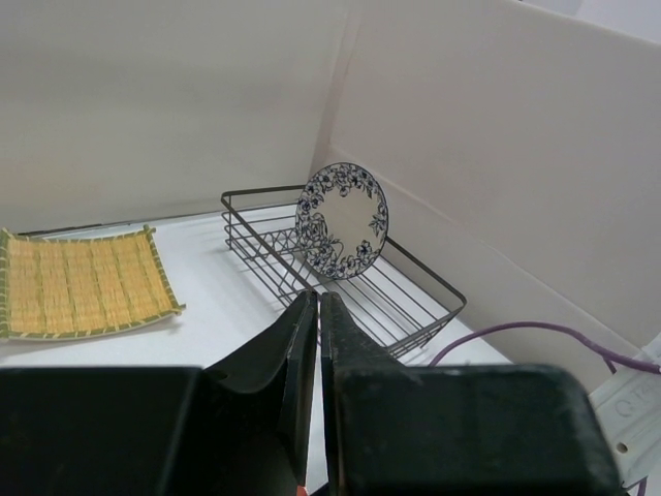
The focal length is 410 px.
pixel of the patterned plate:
<343, 221>
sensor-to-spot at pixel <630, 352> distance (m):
0.68
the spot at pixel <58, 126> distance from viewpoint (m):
0.59
